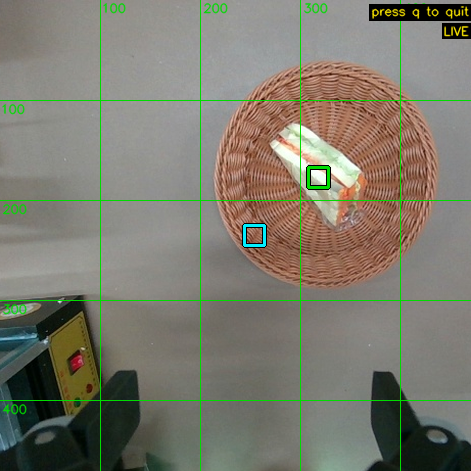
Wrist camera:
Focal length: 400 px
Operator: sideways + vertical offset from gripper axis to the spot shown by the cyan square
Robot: 1.3 inches left, 0.3 inches up
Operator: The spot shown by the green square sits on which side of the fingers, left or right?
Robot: Right
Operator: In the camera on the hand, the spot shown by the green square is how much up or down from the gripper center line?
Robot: 3.4 inches up
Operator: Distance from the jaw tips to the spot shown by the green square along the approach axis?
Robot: Approximately 12.5 inches
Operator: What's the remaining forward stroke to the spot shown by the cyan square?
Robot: Approximately 16.0 inches
